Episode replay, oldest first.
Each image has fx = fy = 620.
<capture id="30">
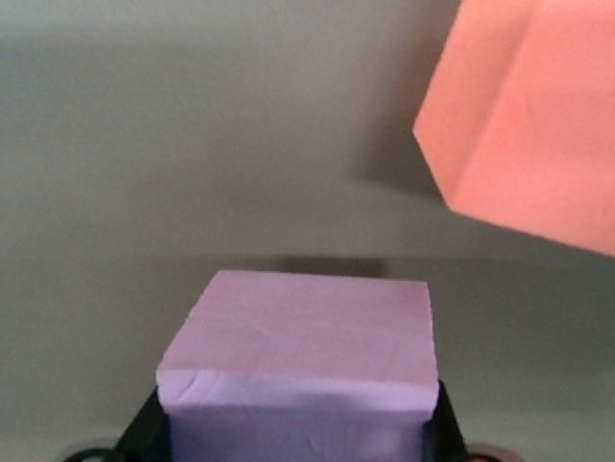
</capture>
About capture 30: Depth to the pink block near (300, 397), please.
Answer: about 131 mm
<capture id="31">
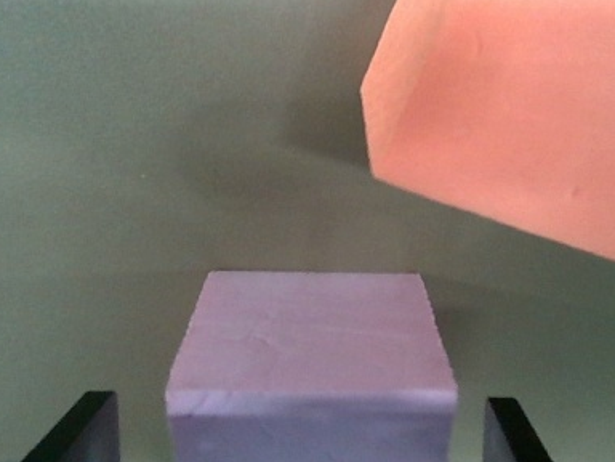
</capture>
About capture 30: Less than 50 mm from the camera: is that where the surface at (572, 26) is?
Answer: no
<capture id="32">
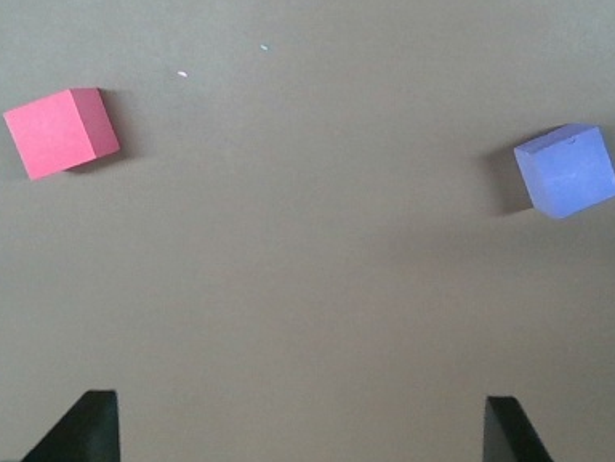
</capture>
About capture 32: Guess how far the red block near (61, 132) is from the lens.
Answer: about 513 mm
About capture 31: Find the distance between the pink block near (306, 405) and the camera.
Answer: about 127 mm
